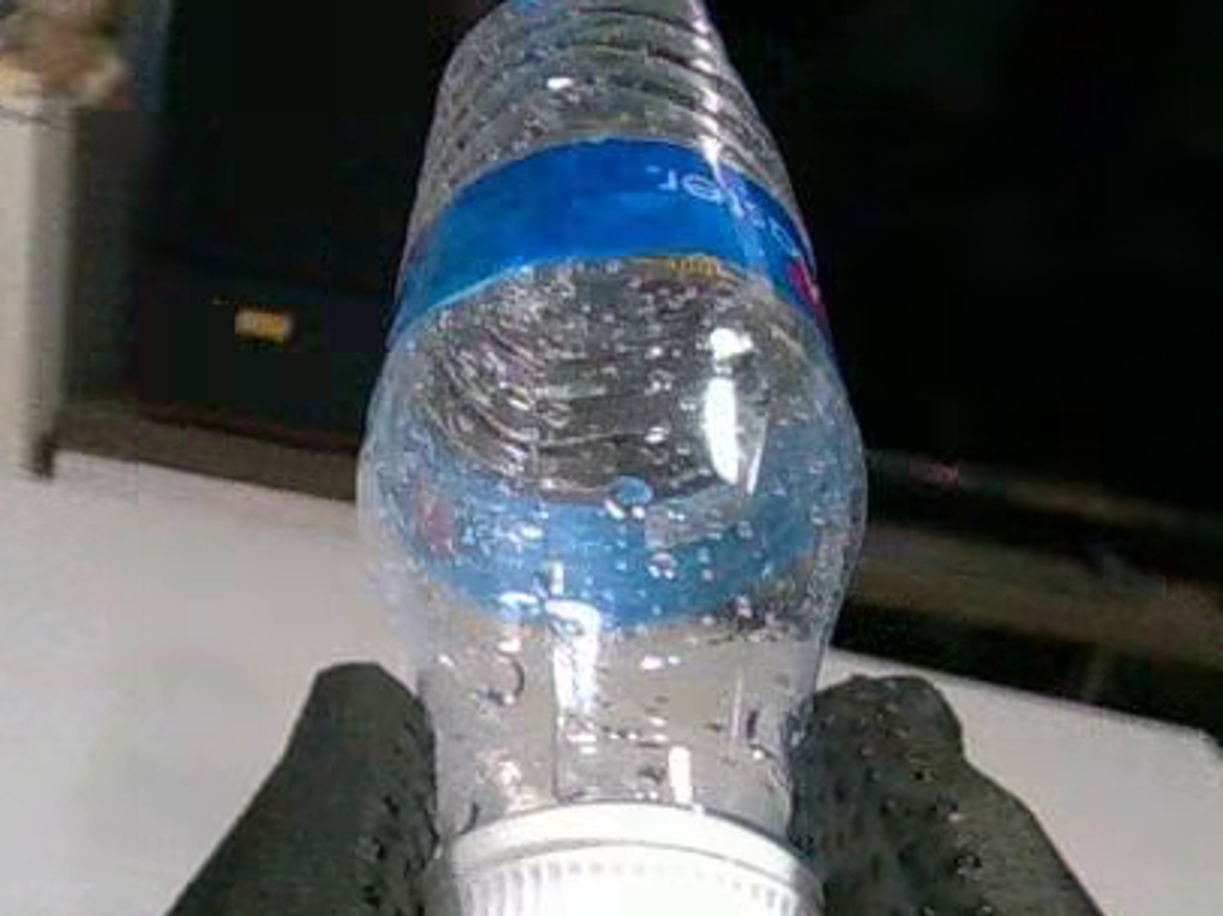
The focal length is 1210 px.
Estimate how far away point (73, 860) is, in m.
0.330
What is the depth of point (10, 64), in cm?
119.9
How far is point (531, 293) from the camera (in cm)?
11.3
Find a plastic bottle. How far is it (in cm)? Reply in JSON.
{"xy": [613, 522], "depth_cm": 10.3}
